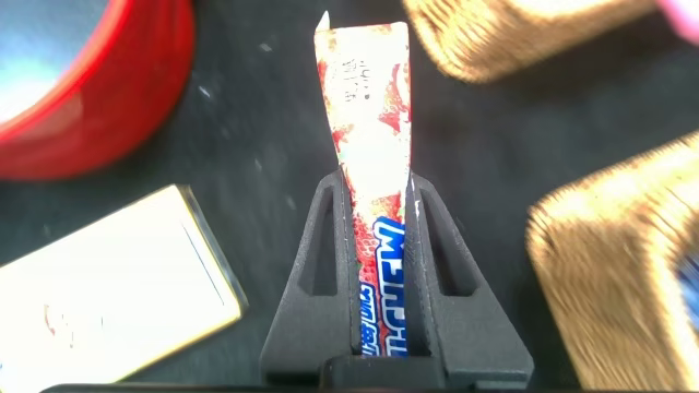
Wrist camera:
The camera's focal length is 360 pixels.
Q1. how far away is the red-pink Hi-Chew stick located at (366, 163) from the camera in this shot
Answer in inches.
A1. About 4.1 in

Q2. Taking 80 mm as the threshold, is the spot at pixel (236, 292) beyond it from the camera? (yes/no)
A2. Yes

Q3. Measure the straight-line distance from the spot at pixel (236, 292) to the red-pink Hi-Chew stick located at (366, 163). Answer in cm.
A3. About 9.7 cm

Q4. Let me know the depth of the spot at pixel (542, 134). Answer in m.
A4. About 0.183 m

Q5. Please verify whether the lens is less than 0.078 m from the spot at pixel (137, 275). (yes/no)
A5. No

